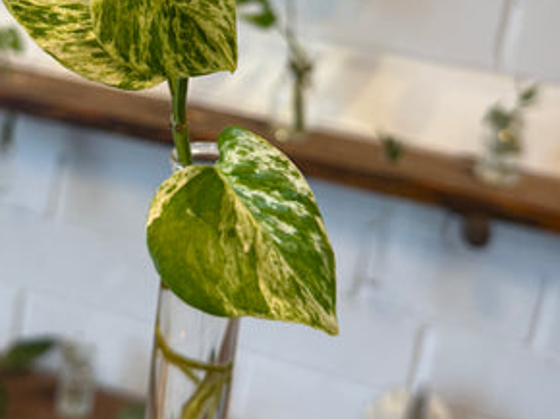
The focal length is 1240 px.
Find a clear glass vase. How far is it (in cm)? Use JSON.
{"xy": [501, 153], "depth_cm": 127.2}
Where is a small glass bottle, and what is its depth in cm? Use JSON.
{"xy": [76, 383], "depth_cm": 145.4}
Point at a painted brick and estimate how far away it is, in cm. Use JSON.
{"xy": [398, 8], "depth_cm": 132.9}
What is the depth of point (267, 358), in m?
1.42
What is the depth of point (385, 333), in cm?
138.3
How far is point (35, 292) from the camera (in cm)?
150.5
